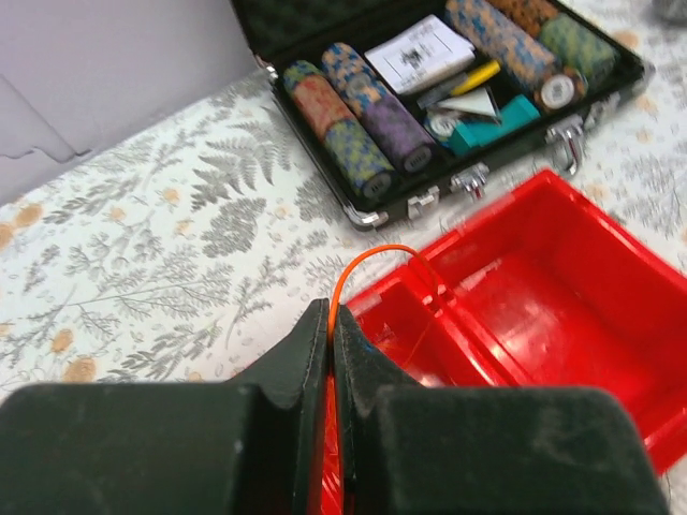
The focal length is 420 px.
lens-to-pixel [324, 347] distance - 4.2 in
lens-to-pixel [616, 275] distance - 10.7 in
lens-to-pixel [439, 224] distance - 14.3 in
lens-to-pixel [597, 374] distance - 11.5 in
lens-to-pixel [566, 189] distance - 10.8 in
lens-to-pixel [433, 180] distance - 13.5 in
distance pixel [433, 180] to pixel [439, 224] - 1.6 in
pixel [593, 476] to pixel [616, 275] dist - 11.5 in
